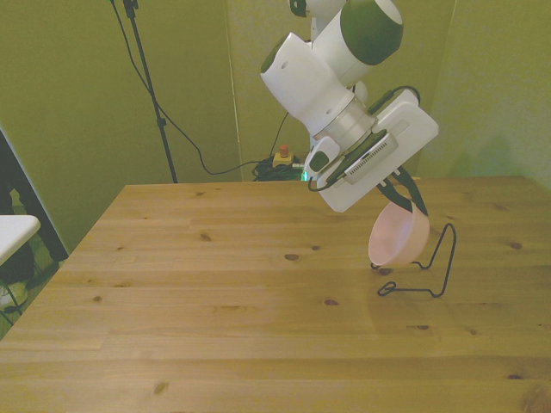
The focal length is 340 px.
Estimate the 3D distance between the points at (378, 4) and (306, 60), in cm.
11.6
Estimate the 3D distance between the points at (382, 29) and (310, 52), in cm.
9.8
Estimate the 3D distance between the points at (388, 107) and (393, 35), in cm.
9.4
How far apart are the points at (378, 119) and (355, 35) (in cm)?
11.7
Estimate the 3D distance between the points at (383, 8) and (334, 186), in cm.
25.2
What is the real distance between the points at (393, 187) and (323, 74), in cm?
20.3
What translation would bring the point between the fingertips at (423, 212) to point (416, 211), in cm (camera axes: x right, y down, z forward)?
-1.6, -0.3, -1.1
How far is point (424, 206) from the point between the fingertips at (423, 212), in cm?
2.0
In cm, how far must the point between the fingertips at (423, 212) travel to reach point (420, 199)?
3.2
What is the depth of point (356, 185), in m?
0.53
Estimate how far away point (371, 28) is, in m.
0.45
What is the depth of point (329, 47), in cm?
49.6
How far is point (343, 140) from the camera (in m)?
0.48
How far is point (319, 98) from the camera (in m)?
0.47
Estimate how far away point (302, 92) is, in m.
0.47
